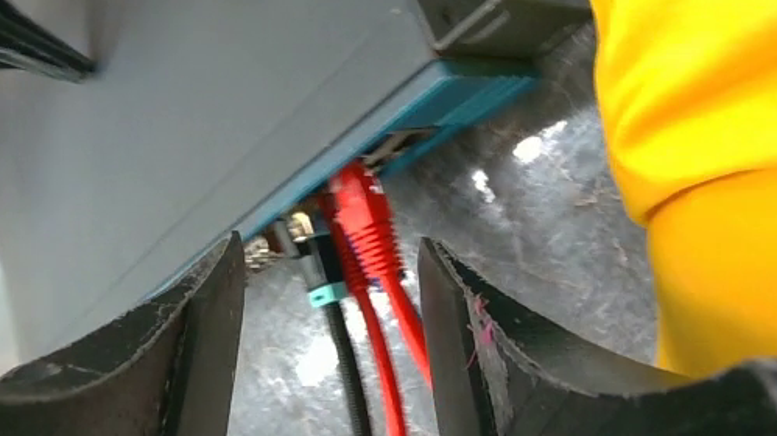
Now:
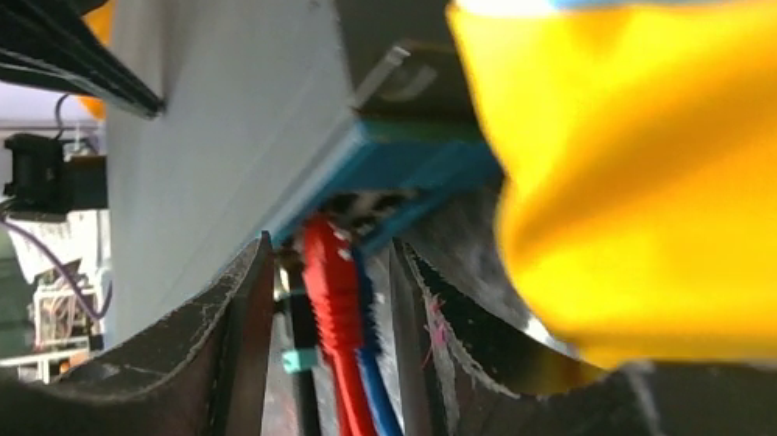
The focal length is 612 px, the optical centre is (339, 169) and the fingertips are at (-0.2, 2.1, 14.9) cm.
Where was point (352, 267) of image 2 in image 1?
[384, 200]
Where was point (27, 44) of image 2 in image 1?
out of view
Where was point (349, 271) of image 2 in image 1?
[382, 204]
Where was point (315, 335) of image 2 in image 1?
[344, 271]
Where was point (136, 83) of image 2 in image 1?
[67, 50]
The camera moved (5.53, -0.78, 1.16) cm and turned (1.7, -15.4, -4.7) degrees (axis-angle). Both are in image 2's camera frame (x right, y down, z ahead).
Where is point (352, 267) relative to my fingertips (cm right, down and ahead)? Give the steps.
Match in image 1: (384, 200)
Lens distortion: small
Corrected for the turn = (384, 200) rotated by (-1.7, 15.4, 4.7) degrees = (553, 232)
Disparity in x = 553 - 352 = 201 px
Pixels from centre = 553 - 339 = 214 px
Depth = (focal length × move right - pixels from centre × move ahead) / disparity = (612 × 5.53 - 214 × 1.16) / 201 = (3384.36 - 248.24) / 201 = 3136.12 / 201 = 15.6 cm
Right of the camera = (x - centre x) × depth / focal length = (352 - 339) × 15.6 / 612 = 0.3 cm
Down from the camera = (y - centre y) × depth / focal length = (267 - 169) × 15.6 / 612 = 2.5 cm
From the fingertips = (right, down, depth) - fingertips = (0.3, 2.5, 15.6) - (-0.2, 2.1, 14.9) = (0.5, 0.4, 0.7) cm
Is that point where the fingertips would close? yes
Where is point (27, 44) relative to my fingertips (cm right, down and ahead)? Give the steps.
Match in image 1: out of view, so can't triangulate
Depth ≈ 24.2 cm
Right of the camera ≈ -12.5 cm
Down from the camera ≈ -5.0 cm
From the fingertips = (right, down, depth) - fingertips = (-12.5, -5.0, 24.2) - (-0.2, 2.1, 14.9) = (-12.3, -7.1, 9.3) cm
Is that point where the fingertips would close? no
